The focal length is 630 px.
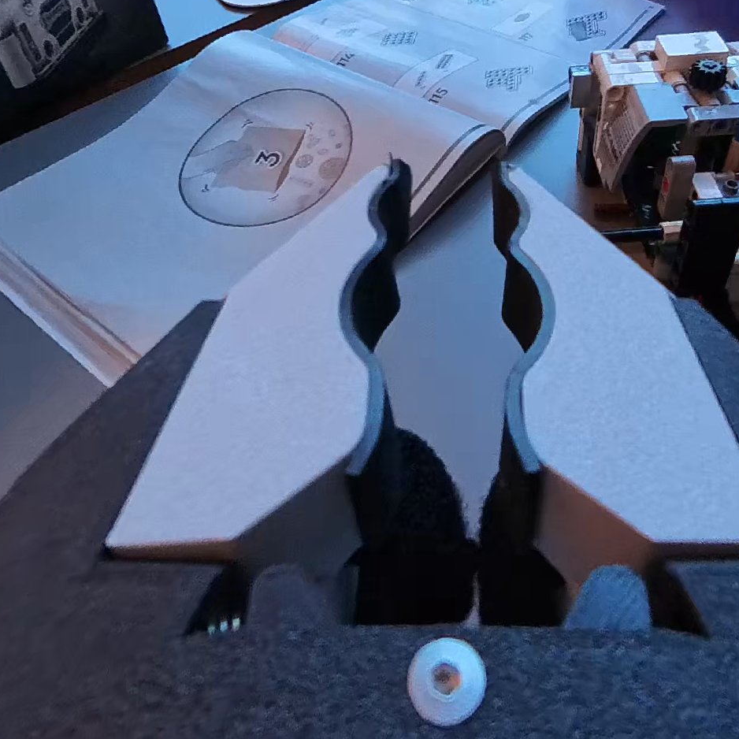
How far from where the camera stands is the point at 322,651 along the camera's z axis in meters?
0.06

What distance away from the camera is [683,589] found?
63mm

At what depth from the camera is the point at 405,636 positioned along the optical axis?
5.8cm

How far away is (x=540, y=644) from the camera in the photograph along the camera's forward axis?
56mm

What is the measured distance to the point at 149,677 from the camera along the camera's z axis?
5.9 centimetres

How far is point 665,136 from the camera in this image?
0.672ft

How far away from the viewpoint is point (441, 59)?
33.0 cm
